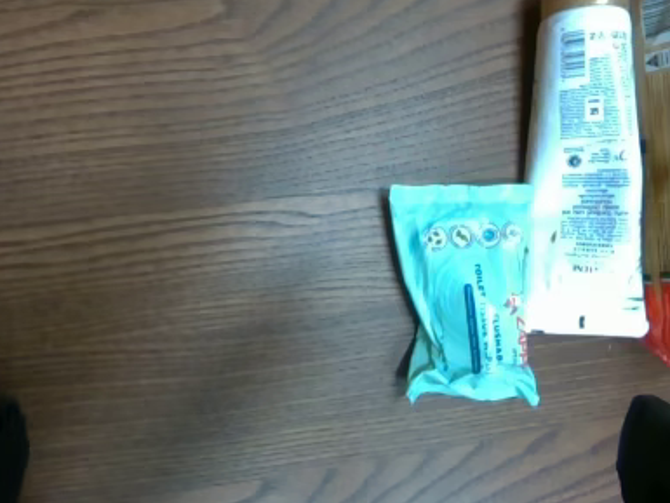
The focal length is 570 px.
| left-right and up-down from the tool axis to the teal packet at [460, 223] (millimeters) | right 83, then down 69 |
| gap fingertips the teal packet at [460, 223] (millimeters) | 246 |
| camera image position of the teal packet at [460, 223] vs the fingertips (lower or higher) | higher |
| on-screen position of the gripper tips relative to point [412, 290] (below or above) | below |
